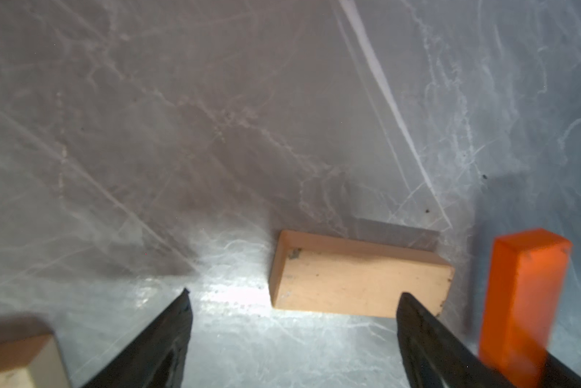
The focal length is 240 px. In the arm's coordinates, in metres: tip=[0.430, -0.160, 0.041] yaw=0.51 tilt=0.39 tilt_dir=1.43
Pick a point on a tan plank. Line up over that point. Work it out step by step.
Tan plank: pixel (329, 275)
Where the gripper would land: (290, 288)
Error right in the picture ≈ 0.017 m
Error up in the picture ≈ 0.004 m
Picture right, in the arm's axes = (cos(yaw), sin(yaw)) = (cos(0.51), sin(0.51)) = (0.873, 0.488)
Picture up, in the arm's axes = (-sin(yaw), cos(yaw)) = (-0.488, 0.873)
Move = error right · picture right + error up · picture up = 0.017 · (0.873, 0.488) + 0.004 · (-0.488, 0.873) = (0.013, 0.012) m
New position = tip + move = (0.430, -0.160) + (0.013, 0.012) = (0.443, -0.148) m
Length of the move = √(0.013² + 0.012²) = 0.018 m
Lined up before moving (within 0.02 m)? 0.018 < 0.02, so yes
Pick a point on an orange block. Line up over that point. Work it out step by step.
Orange block: pixel (530, 255)
Where the gripper would land: (290, 288)
Error right in the picture ≈ 0.105 m
Error up in the picture ≈ 0.011 m
Picture right, in the arm's axes = (cos(yaw), sin(yaw)) = (cos(0.51), sin(0.51)) = (0.873, 0.488)
Picture up, in the arm's axes = (-sin(yaw), cos(yaw)) = (-0.488, 0.873)
Move = error right · picture right + error up · picture up = 0.105 · (0.873, 0.488) + 0.011 · (-0.488, 0.873) = (0.086, 0.061) m
New position = tip + move = (0.430, -0.160) + (0.086, 0.061) = (0.516, -0.099) m
Length of the move = √(0.086² + 0.061²) = 0.105 m
Lined up before moving (within 0.02 m)? 0.105 ≥ 0.02, so no
